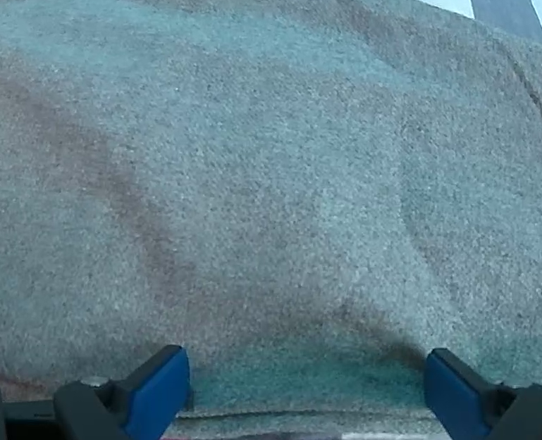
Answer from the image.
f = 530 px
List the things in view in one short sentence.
In view are a large piece of grey fabric, two gripper fingers, and a bit of a white and grey surface in the top right corner.
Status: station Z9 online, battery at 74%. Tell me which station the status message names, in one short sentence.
The status message names station Z9.
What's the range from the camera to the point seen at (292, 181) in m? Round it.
0.18
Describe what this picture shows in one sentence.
A close view of grey, slightly rumpled fabric fills most of the picture, with two blue-tipped dark gripper fingers at the bottom corners.
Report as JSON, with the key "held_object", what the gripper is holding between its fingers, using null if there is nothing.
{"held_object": null}
